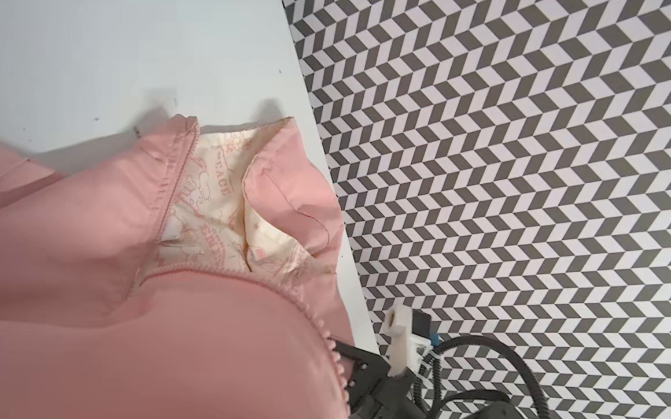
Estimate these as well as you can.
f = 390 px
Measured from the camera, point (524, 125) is 21.3 inches away.
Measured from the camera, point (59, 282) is 10.3 inches away.
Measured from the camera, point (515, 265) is 23.6 inches away.
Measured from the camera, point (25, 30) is 11.9 inches away.
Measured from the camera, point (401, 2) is 22.3 inches away.
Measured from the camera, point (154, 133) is 14.2 inches away.
